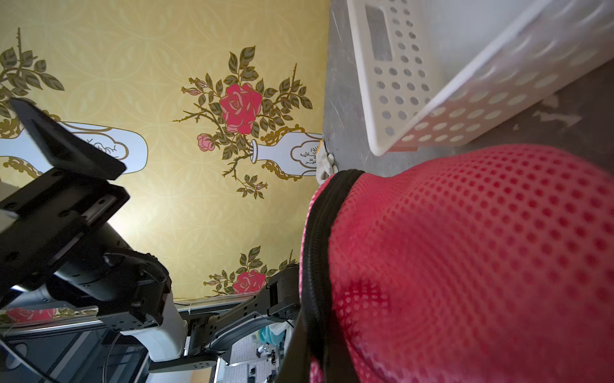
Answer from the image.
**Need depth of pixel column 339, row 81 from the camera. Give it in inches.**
About 18.7 in.

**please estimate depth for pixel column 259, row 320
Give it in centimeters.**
About 39.3 cm from the camera.

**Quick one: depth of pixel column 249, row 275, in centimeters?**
I'd estimate 74.0 cm.

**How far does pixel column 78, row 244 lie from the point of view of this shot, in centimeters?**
It's about 19.5 cm away.

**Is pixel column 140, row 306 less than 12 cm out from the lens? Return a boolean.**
False

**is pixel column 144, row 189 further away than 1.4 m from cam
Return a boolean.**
False

